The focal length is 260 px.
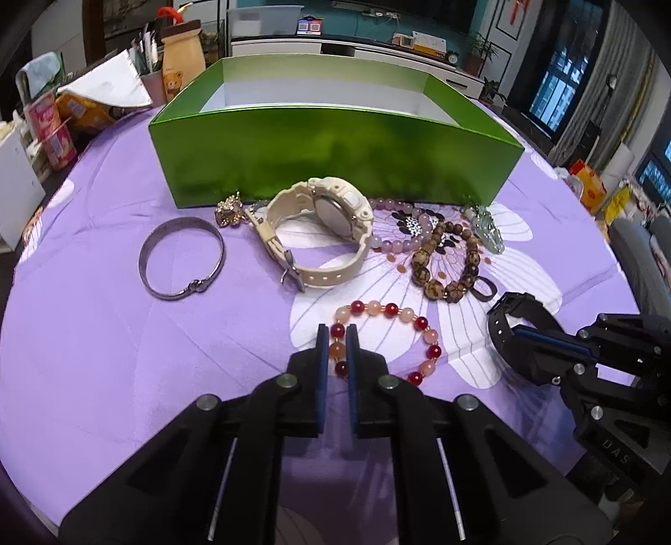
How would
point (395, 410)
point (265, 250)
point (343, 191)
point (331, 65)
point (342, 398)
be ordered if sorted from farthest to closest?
point (331, 65)
point (265, 250)
point (343, 191)
point (342, 398)
point (395, 410)

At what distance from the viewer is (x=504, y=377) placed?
12.6 centimetres

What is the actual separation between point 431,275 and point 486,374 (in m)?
0.075

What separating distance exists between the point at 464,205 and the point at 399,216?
0.072 meters

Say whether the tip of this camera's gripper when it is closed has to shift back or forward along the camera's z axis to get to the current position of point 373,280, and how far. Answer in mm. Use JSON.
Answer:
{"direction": "forward", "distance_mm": 24}

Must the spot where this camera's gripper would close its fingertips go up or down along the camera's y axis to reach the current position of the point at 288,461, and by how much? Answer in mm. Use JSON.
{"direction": "down", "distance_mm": 56}

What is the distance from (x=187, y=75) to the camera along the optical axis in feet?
0.833

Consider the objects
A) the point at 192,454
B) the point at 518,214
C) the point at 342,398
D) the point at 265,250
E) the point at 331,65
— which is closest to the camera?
the point at 192,454

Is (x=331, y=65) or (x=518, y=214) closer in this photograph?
(x=518, y=214)

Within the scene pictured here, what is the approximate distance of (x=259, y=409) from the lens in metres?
0.064

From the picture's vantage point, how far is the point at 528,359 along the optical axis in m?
0.104

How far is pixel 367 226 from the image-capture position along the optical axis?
0.134 meters

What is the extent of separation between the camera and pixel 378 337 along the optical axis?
5.29 inches

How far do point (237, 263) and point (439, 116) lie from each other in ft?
0.961

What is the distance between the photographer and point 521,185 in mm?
265

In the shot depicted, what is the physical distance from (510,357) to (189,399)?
17.3 centimetres

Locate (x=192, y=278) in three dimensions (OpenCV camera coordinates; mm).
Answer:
(-86, 8, 137)

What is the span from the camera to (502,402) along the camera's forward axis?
0.116m

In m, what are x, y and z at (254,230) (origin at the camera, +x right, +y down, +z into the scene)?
(-0.054, -0.023, 0.164)

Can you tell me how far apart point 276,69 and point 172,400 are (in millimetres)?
344

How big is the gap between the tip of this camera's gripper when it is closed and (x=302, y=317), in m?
0.019

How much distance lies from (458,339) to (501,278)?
72 mm

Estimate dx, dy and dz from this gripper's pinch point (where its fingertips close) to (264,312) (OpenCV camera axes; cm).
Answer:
(-3.8, -1.0, 0.3)

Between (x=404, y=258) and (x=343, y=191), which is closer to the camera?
(x=343, y=191)

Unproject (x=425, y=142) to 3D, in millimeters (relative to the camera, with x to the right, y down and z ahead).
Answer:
(60, -83, 151)

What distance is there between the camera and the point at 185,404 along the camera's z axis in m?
0.098
